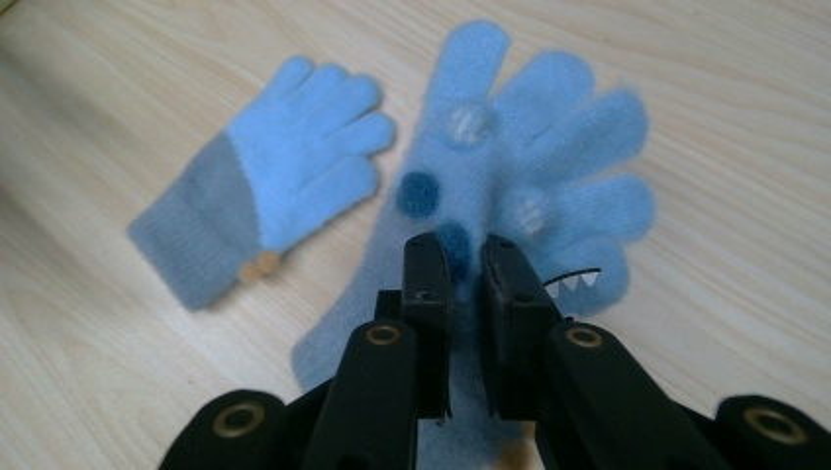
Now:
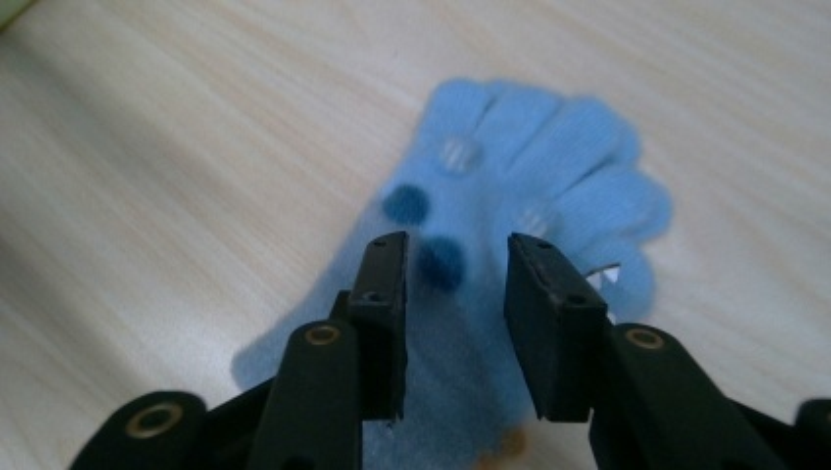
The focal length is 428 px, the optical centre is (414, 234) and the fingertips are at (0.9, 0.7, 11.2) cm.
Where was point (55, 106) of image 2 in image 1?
[14, 83]
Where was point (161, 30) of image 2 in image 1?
[87, 31]
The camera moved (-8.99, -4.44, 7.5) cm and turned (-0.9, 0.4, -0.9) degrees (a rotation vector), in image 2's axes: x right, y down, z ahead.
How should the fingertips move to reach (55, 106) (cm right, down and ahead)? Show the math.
Match in image 1: (14, 83)
Lens distortion: small
With the camera's turn undone = (14, 83) rotated by (0.9, -0.4, 0.9) degrees = (9, 68)
Disparity in x = 9 − 55 = -46 px
Pixels from centre = 9 − 414 = -405 px
Depth = (focal length × move right − pixels from centre × move ahead) / disparity = (428 × (-8.99) − (-405) × 7.5) / (-46) = (-3847.72 − (-3037.5)) / (-46) = -810.22 / (-46) = 17.6 cm
Right of the camera = (x − centre x) × depth / focal length = (55 − 414) × 17.6 / 428 = -14.8 cm
Down from the camera = (y − centre y) × depth / focal length = (106 − 234) × 17.6 / 428 = -5.3 cm
Offset = (right, down, depth) − fingertips = (-14.8, -5.3, 17.6) − (0.9, 0.7, 11.2) = (-15.7, -6.0, 6.4) cm
Is that point where the fingertips would close? no
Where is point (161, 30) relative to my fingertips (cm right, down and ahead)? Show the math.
Match in image 1: (87, 31)
Lens distortion: small
With the camera's turn undone = (87, 31) rotated by (0.9, -0.4, 0.9) degrees = (83, 16)
Disparity in x = 83 − 161 = -78 px
Pixels from centre = 83 − 414 = -331 px
Depth = (focal length × move right − pixels from centre × move ahead) / disparity = (428 × (-8.99) − (-331) × 7.5) / (-78) = (-3847.72 − (-2482.5)) / (-78) = -1365.22 / (-78) = 17.5 cm
Right of the camera = (x − centre x) × depth / focal length = (161 − 414) × 17.5 / 428 = -10.3 cm
Down from the camera = (y − centre y) × depth / focal length = (30 − 234) × 17.5 / 428 = -8.3 cm
Offset = (right, down, depth) − fingertips = (-10.3, -8.3, 17.5) − (0.9, 0.7, 11.2) = (-11.2, -9.0, 6.3) cm
Is that point where the fingertips would close? no
